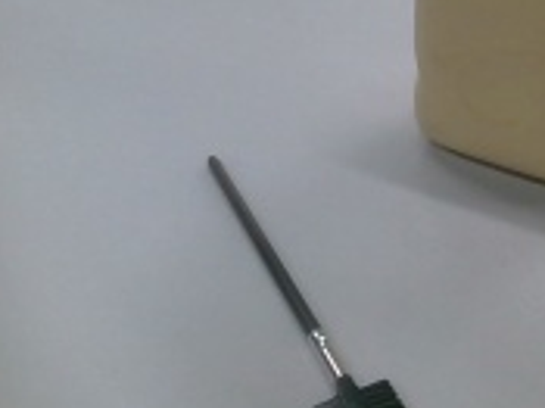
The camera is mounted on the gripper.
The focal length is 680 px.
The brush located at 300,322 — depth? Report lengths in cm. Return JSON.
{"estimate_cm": 24.4}
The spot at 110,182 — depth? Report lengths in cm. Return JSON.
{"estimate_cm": 31.6}
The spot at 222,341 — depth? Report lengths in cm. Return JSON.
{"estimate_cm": 24.1}
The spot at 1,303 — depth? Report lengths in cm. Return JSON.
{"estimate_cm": 26.3}
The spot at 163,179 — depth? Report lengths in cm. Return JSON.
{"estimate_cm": 31.4}
